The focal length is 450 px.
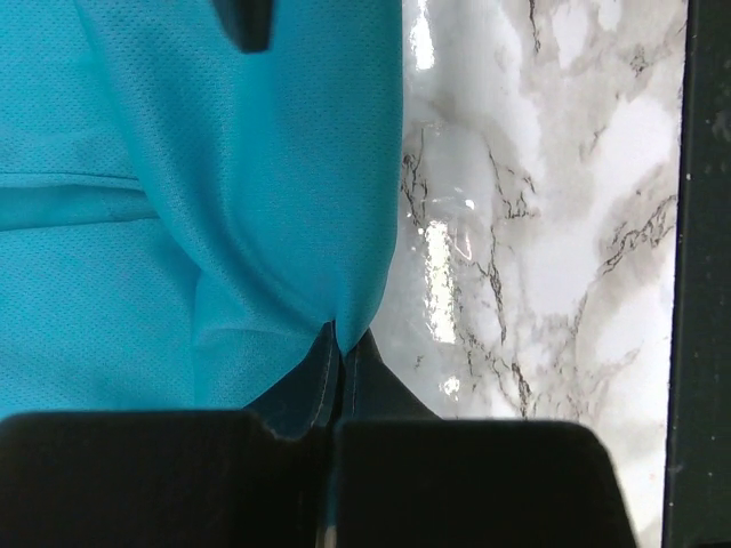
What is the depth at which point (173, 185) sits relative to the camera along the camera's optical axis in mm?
133

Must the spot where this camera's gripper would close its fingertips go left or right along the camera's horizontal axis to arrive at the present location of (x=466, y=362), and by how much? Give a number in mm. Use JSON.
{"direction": "right", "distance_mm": 46}

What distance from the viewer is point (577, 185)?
17.7 cm

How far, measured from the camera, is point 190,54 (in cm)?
12.7

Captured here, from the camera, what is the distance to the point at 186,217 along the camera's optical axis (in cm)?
13.5

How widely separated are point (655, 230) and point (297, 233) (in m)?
0.15

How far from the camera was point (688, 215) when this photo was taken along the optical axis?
184mm

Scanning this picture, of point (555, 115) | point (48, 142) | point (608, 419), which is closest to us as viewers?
point (48, 142)

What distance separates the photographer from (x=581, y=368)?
18.9cm

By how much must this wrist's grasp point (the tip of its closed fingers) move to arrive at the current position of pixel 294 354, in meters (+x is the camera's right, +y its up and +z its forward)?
(-0.018, -0.006, 0.000)

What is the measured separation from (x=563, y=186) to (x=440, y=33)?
0.07 m

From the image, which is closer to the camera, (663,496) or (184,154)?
(184,154)

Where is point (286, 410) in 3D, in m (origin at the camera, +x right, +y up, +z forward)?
(-0.015, -0.024, 0.080)

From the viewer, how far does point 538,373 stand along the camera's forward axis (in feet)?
0.61

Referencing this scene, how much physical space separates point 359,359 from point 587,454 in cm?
8.2

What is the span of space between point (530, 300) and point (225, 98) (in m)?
0.14

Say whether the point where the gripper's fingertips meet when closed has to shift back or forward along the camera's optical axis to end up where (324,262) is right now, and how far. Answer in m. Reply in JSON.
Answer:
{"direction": "back", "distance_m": 0.022}

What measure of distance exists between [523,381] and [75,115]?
19.4cm

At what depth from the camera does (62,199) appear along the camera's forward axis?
0.15 metres

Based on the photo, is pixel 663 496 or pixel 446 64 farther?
pixel 663 496

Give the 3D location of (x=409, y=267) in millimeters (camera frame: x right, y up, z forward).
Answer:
(16, 5, 174)

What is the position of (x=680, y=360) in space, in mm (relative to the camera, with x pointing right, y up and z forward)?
(137, -35, 194)

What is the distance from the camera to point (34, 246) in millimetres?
152

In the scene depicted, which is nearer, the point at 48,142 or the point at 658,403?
the point at 48,142

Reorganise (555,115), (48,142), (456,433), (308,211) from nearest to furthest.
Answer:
(456,433) < (308,211) < (48,142) < (555,115)

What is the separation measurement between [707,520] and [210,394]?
0.762 feet

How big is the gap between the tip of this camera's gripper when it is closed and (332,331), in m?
0.01
